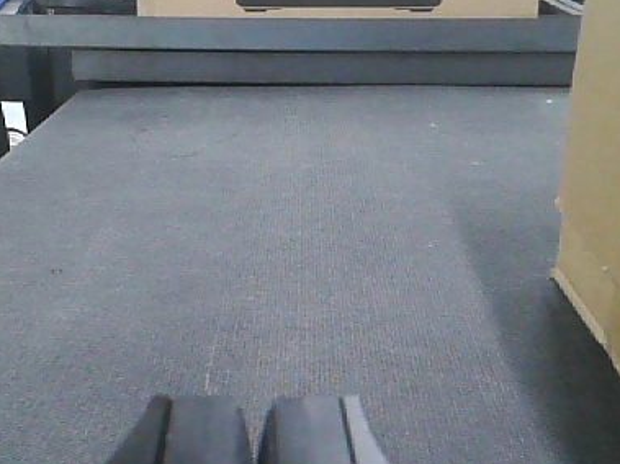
Along the camera's viewing axis, the dark rail at (293, 30) is 100.7 cm out.
The belt at (226, 252) is at a depth of 55.7 cm.
Looking through the camera, the point at (262, 48) is about 101.1 cm away.
From where the picture was taken, the point at (123, 360) is about 42.2 cm away.
Of the point at (313, 51) and the point at (367, 316), the lower depth value goes to the point at (367, 316).
Looking at the point at (292, 33) and the point at (249, 141), what sits nearer the lens is the point at (249, 141).
In this image, the depth of the point at (347, 265) is roughly 54.1 cm.
